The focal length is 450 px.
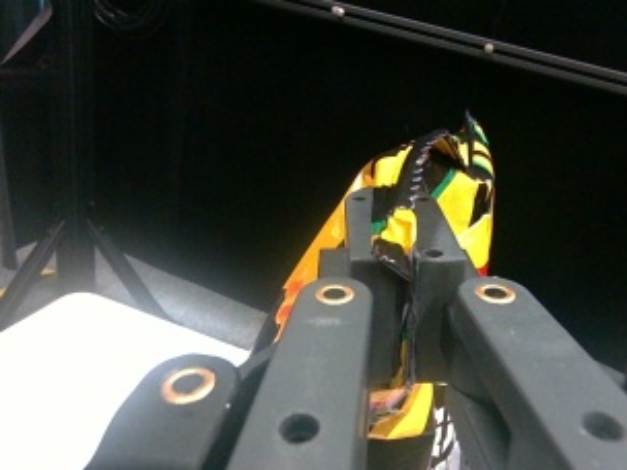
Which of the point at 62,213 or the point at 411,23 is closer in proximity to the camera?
the point at 411,23

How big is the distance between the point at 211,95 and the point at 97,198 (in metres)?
0.567

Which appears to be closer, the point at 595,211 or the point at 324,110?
the point at 595,211

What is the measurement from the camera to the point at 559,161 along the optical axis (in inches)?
36.49

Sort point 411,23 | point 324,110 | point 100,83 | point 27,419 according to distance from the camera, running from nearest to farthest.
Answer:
point 27,419
point 411,23
point 324,110
point 100,83

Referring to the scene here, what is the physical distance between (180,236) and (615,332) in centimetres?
123.4

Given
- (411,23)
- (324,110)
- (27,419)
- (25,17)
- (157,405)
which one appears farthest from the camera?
(25,17)

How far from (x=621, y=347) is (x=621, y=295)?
138 mm

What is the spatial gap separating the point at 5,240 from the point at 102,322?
108.2cm

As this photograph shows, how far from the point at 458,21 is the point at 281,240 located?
0.717 m

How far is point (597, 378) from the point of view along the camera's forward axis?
54 mm

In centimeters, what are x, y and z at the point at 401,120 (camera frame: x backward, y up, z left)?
(-103.1, 26.8, -20.7)

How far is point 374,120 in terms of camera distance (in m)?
1.057

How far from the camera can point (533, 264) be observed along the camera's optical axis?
102.5cm

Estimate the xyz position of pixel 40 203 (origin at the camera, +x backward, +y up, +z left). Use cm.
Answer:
(-137.0, 9.3, 79.0)

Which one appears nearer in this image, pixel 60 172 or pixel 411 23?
pixel 411 23

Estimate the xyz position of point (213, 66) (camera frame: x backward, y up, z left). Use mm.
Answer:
(-1183, 436, 255)

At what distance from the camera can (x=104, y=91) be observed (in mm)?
1342

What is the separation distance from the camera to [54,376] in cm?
43.4

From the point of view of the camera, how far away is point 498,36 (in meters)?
0.898

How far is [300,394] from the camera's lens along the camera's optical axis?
0.185 ft

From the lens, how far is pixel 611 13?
0.812 m

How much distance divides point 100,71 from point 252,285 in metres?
0.752
